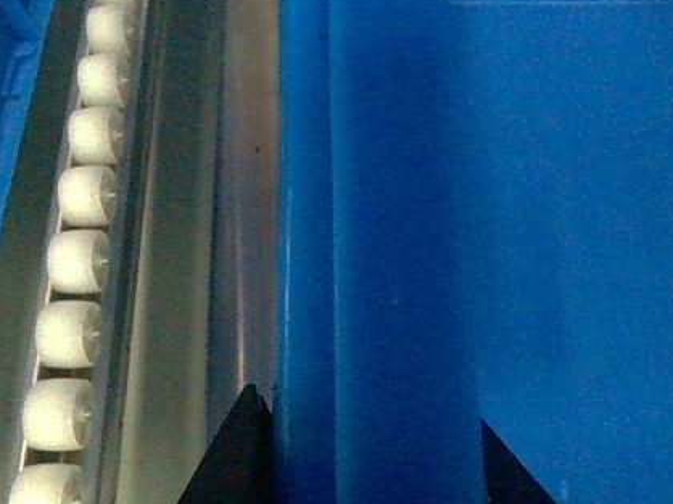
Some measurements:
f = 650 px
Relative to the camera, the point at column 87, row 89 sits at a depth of thirty-three centimetres.
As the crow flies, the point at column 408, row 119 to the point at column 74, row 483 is twenty-four centimetres.
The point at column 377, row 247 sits seven centimetres from the camera.
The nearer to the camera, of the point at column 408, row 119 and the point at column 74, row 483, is the point at column 408, row 119.
